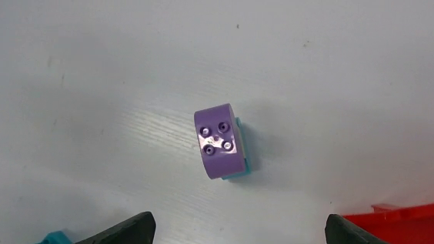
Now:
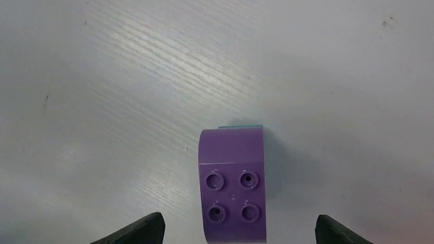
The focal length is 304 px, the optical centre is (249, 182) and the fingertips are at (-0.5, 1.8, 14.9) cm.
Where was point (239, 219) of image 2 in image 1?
[222, 151]
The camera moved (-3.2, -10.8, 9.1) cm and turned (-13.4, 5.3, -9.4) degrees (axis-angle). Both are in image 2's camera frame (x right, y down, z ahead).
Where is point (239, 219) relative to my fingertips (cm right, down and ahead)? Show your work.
In image 1: (222, 151)
Lens distortion: small
Corrected for the turn = (222, 151) rotated by (13.4, -5.3, 9.4) degrees = (203, 69)
Parallax in y = 69 - 219 = -150 px
Pixels from centre = 69 - 182 = -113 px
Depth = (focal length * move down - pixels from centre * move ahead) / parallax = (304 * (-10.8) - (-113) * 9.1) / (-150) = (-3283.2 - (-1028.3)) / (-150) = -2254.9 / (-150) = 15.0 cm
Right of the camera = (x - centre x) * depth / focal length = (239 - 249) * 15.0 / 304 = -0.5 cm
Down from the camera = (y - centre y) * depth / focal length = (219 - 182) * 15.0 / 304 = 1.8 cm
From the fingertips = (right, down, depth) - fingertips = (-0.5, 1.8, 15.0) - (-0.5, 1.8, 14.9) = (0.0, 0.0, 0.1) cm
Is that point where the fingertips would close? yes
